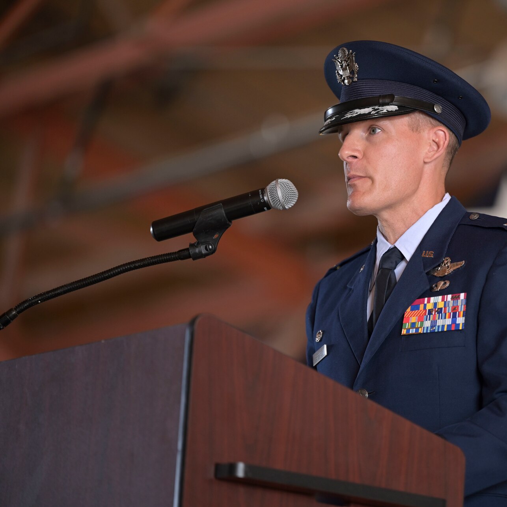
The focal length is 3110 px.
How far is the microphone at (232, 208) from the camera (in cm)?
504.2
